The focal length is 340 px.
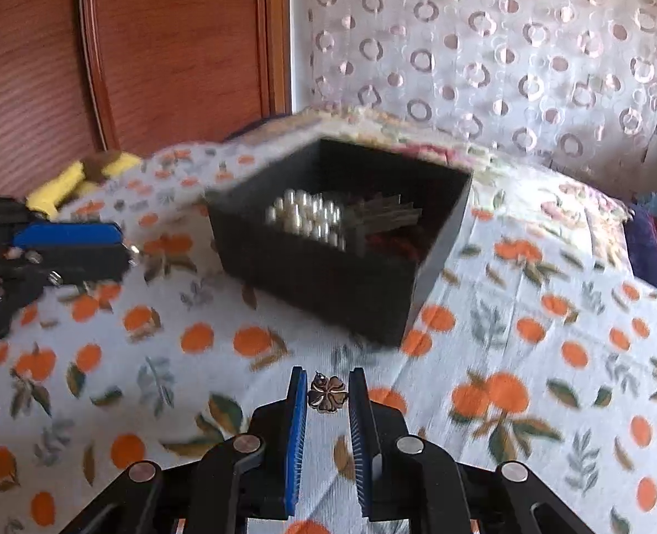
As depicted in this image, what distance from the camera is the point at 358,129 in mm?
1196

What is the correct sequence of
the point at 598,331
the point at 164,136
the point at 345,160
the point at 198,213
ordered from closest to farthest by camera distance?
the point at 598,331
the point at 345,160
the point at 198,213
the point at 164,136

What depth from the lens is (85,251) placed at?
0.391 feet

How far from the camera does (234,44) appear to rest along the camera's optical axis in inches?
39.07

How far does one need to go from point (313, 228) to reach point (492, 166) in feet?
3.44

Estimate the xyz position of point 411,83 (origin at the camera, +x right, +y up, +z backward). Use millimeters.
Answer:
(491, 1104, -1780)

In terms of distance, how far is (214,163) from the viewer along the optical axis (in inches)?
14.45

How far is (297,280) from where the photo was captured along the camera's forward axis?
0.591ft

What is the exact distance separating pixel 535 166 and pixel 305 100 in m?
1.65

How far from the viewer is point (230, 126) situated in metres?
1.15

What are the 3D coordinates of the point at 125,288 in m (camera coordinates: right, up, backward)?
(-0.145, -0.013, -0.213)

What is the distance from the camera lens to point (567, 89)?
1.32 m

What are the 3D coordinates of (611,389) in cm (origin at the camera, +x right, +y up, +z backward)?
(17.3, -7.0, -14.3)

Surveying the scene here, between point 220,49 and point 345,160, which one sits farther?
point 220,49

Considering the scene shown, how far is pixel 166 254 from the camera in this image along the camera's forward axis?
0.24 m

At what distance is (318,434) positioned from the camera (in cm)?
13.9

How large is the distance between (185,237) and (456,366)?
0.710 feet

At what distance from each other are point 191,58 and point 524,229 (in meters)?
1.06

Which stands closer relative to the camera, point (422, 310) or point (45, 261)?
point (45, 261)

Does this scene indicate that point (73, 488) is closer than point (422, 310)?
Yes

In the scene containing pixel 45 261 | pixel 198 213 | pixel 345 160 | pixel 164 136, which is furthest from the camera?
pixel 164 136

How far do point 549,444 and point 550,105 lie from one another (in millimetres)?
1980

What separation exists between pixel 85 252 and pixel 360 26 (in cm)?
216.9
